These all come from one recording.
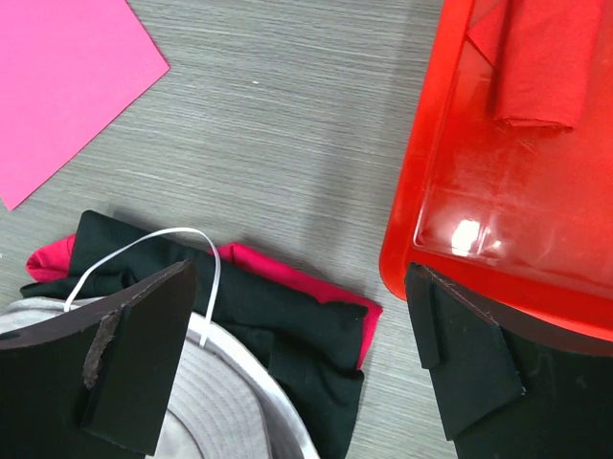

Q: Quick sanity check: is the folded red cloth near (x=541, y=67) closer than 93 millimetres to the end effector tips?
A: nope
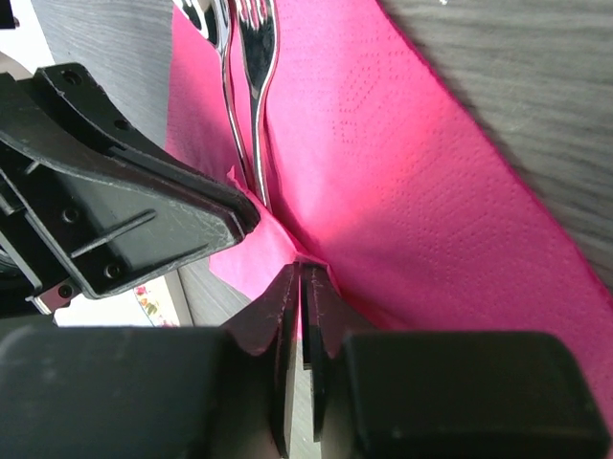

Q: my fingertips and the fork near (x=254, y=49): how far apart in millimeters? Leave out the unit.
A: 83
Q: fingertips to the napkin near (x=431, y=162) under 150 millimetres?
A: yep
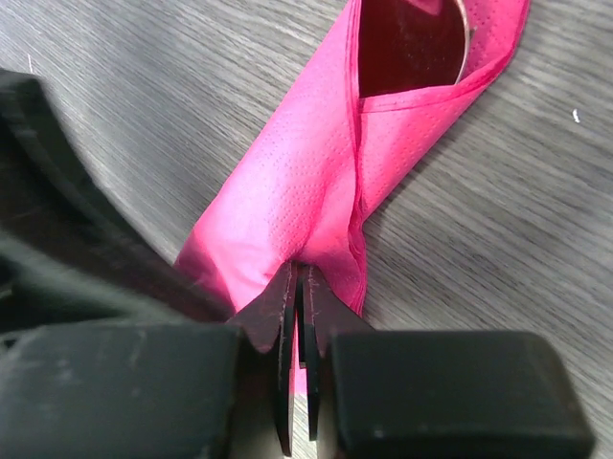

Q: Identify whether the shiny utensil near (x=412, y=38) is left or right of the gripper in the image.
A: right
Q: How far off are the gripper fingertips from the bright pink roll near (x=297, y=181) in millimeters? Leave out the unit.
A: 43
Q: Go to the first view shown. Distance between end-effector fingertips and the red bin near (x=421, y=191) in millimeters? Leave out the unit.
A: 83
